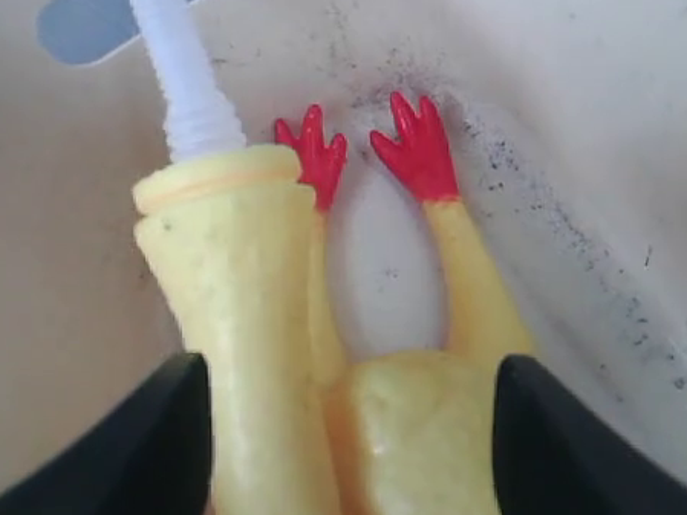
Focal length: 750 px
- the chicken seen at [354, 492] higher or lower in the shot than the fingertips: lower
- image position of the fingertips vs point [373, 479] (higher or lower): higher
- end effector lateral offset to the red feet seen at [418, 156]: right by 2 centimeters
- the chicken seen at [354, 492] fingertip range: 5 centimeters
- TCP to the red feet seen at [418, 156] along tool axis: 16 centimeters
